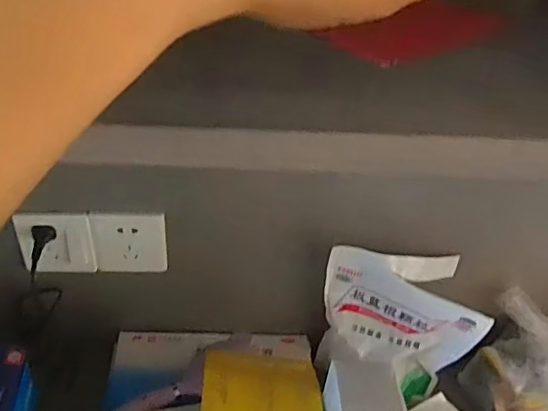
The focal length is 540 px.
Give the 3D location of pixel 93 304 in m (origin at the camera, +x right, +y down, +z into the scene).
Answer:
(-0.238, 0.130, 0.693)

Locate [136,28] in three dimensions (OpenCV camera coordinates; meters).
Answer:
(-0.035, -0.045, 0.140)

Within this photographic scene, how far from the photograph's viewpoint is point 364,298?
2.263 ft

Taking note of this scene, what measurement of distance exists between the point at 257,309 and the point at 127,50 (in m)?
0.664

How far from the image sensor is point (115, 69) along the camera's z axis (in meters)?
0.146

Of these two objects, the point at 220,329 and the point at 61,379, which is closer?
the point at 61,379

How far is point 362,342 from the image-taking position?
709 millimetres

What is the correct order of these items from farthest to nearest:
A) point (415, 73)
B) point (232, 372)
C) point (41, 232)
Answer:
point (41, 232) > point (232, 372) > point (415, 73)

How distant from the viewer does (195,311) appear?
76.5 centimetres

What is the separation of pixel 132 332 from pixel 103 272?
11.9 cm

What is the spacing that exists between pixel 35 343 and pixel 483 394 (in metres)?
0.601

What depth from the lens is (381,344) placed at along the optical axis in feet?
2.317

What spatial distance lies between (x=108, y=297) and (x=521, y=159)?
0.594 meters

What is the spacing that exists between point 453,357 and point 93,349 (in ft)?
1.513

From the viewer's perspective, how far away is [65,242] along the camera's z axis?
65.1 centimetres

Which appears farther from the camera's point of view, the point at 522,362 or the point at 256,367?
the point at 522,362

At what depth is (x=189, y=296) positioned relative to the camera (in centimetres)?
75.6

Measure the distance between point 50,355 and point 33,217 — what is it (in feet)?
0.576

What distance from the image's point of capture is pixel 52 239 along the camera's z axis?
0.649 m

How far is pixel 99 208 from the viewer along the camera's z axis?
2.188 ft

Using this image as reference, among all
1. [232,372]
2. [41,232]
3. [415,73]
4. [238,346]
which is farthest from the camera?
[238,346]

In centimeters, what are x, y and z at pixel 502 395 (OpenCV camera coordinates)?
(30.5, 25.6, 74.3)

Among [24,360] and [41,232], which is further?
[41,232]
